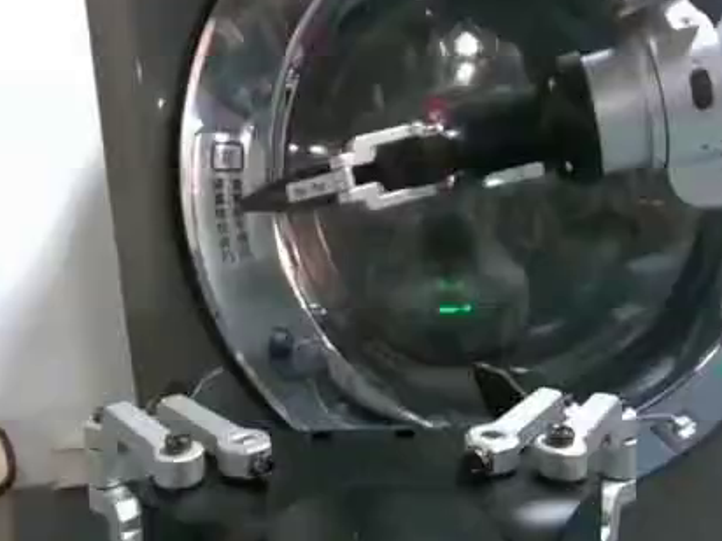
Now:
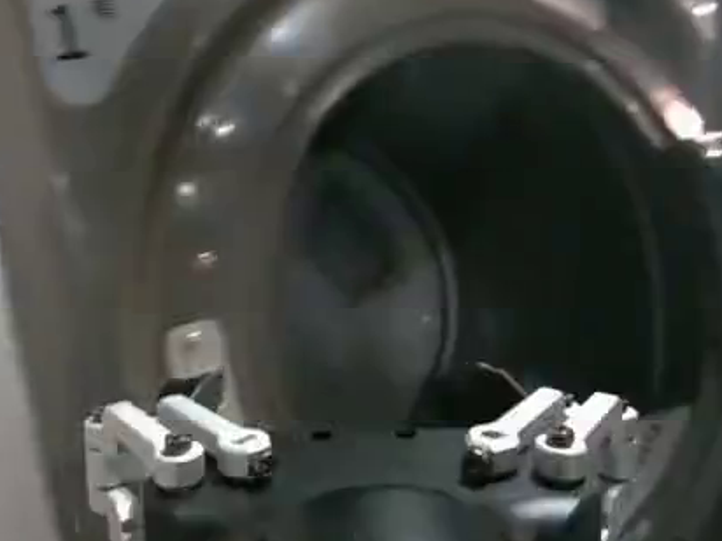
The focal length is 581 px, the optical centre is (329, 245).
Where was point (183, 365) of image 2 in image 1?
[206, 185]
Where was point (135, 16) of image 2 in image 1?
out of view
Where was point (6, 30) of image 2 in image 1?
out of view
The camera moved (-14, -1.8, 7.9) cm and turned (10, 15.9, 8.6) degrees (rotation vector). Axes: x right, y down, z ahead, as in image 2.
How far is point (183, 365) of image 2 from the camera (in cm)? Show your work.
Same point in image 1: (206, 185)
Lens distortion: small
Corrected for the turn = (206, 185) rotated by (-10, -15.9, -8.6) degrees = (21, 320)
Parallax in x = 21 - 183 = -162 px
Pixels from centre = 21 - 329 = -308 px
Depth = (focal length * move right - pixels from centre * move ahead) / parallax = (581 * (-14) - (-308) * 7.9) / (-162) = (-8134 - (-2433.2)) / (-162) = -5700.8 / (-162) = 35.2 cm
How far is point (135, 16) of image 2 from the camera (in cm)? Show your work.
Same point in image 1: out of view, so can't triangulate
Depth ≈ 34.8 cm
